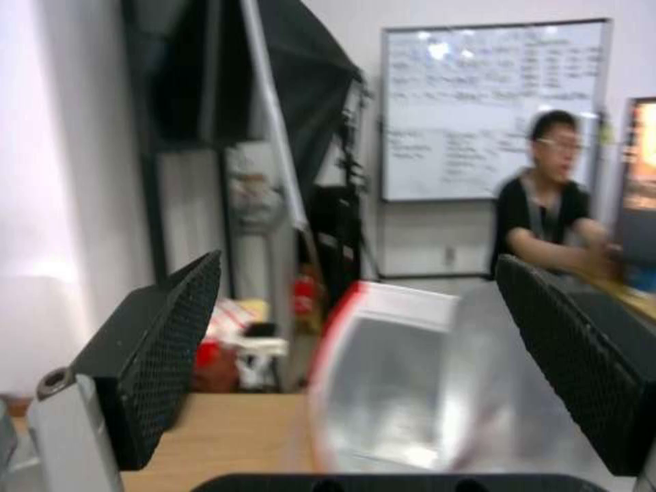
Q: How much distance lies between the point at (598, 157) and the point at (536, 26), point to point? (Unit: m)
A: 0.860 metres
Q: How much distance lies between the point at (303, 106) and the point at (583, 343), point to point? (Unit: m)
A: 1.169 metres
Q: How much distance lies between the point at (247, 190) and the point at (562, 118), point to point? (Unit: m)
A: 1.668 metres
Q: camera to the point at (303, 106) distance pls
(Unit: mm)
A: 1174 millimetres
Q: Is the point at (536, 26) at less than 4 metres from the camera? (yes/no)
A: yes
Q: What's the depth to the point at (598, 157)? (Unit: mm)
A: 2388 millimetres
